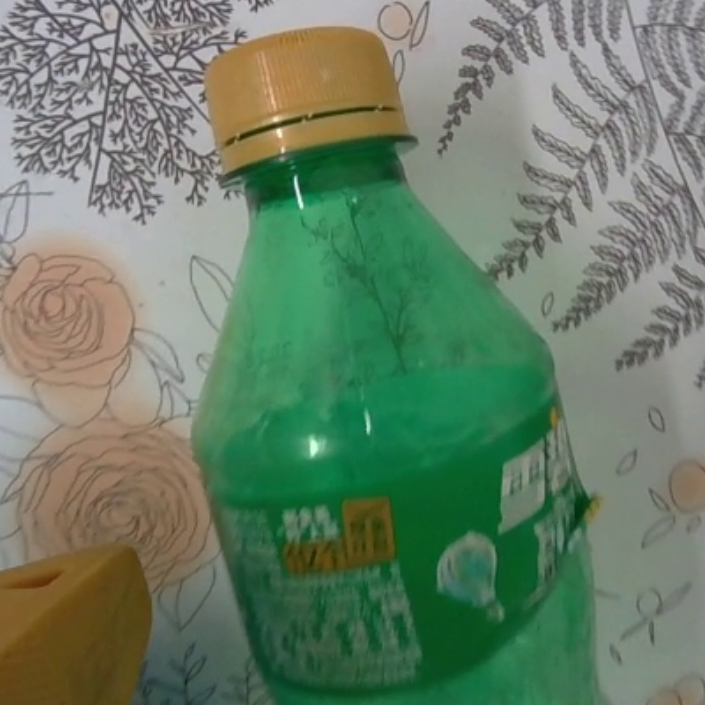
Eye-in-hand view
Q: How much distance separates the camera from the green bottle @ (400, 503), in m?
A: I'd estimate 0.090 m.
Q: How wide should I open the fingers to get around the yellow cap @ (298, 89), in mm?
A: Maybe 16 mm.
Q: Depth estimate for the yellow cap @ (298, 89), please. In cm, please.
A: Somewhere near 9.9 cm.
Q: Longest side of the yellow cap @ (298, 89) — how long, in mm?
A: around 28 mm
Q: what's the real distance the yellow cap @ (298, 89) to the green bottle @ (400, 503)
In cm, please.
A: About 5.9 cm apart.
